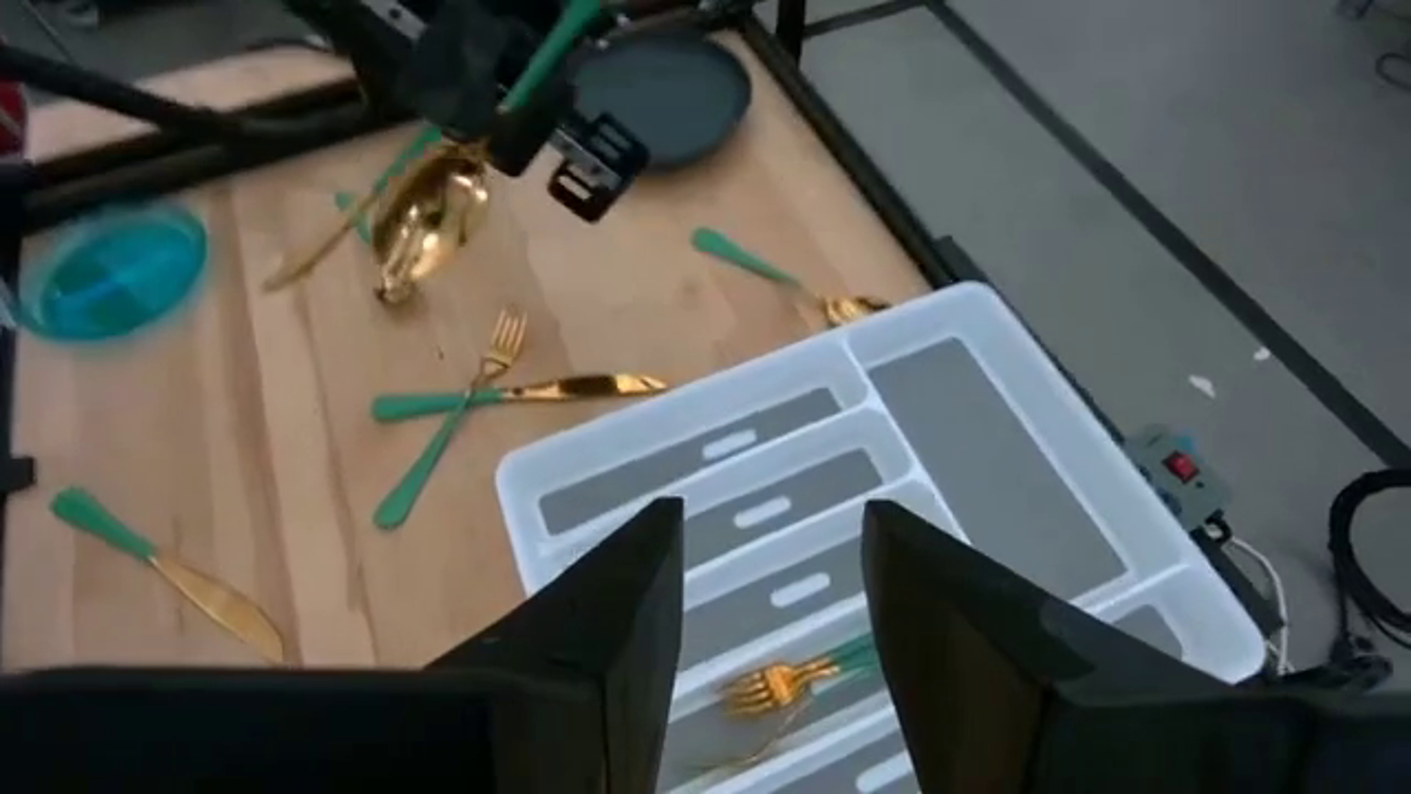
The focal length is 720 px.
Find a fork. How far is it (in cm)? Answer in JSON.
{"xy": [508, 338], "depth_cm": 58.3}
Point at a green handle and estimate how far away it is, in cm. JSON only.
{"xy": [76, 506], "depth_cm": 51.9}
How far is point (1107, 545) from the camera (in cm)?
48.0
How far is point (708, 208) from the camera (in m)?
0.65
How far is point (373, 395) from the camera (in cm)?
56.1
